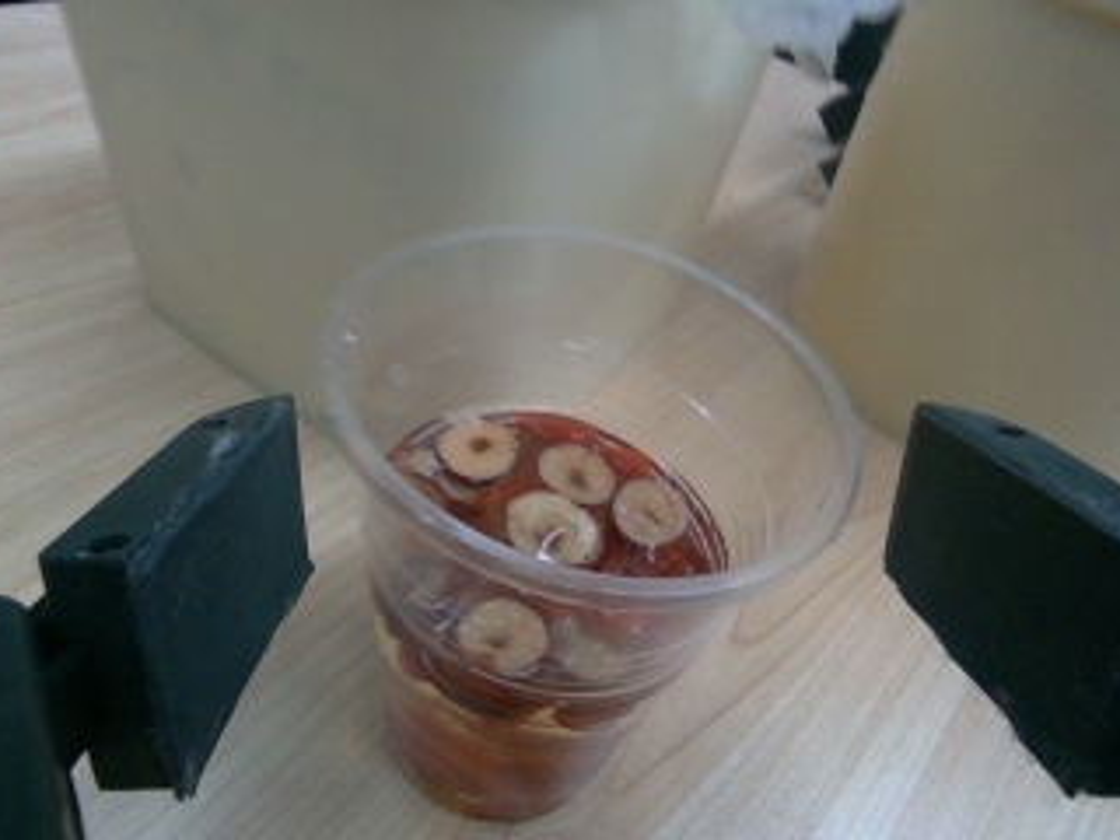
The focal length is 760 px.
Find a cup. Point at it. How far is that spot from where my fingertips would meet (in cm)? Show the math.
Where the fingertips would meet: at (593, 471), depth ≈ 11.4 cm
Cup: at (586, 358), depth ≈ 13.6 cm
Ahead = object depth - fingertip depth = 13.6 - 11.4 = 2.2 cm
Right of the fingertips ≈ 0.1 cm
Down from the fingertips ≈ -1.9 cm
Distance = √(ahead² + right² + down²) = √(2.2² + 0.1² + (-1.9)²) = 2.9 cm
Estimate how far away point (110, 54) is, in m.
0.178
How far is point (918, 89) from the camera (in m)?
0.204
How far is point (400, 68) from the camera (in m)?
0.128
